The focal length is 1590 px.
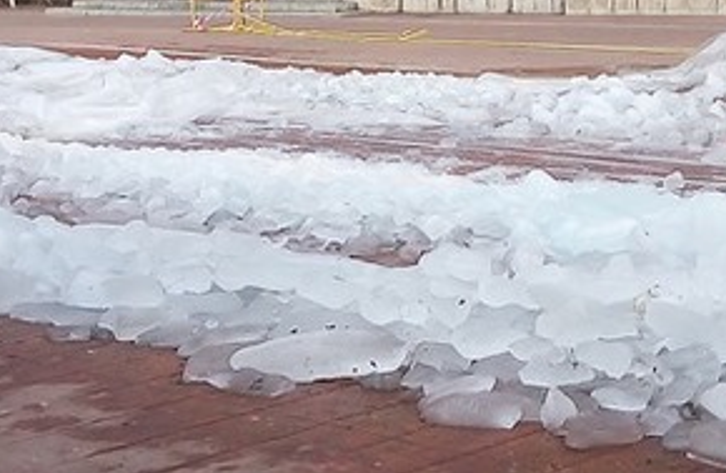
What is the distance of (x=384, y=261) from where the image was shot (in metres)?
5.27

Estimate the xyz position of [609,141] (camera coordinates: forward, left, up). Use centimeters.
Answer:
(811, -127, 49)

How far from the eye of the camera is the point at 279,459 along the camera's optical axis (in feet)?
11.3

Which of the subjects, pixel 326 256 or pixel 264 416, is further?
pixel 326 256

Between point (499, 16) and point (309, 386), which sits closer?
point (309, 386)

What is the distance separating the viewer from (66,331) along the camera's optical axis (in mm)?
4647

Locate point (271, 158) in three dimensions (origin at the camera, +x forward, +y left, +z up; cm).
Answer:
(711, 41, 35)

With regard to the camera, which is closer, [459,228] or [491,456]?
[491,456]

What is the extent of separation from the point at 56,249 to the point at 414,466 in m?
2.18

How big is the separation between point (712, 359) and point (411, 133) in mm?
4933

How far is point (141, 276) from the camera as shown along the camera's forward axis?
15.8 ft

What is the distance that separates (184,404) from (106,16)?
2052 cm

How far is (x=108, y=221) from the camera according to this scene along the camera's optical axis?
616cm

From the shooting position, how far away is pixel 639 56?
1316cm

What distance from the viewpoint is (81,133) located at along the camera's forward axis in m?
9.10

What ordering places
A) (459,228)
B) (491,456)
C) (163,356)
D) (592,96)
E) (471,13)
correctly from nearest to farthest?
(491,456), (163,356), (459,228), (592,96), (471,13)

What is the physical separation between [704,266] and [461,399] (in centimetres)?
98

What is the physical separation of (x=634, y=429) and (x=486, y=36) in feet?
43.7

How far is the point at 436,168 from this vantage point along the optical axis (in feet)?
23.6

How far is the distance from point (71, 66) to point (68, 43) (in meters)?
3.93

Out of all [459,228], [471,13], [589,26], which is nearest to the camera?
[459,228]

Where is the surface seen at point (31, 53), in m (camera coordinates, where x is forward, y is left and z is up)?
(13.59, 2.81, 1.55)

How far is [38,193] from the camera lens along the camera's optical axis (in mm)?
6856
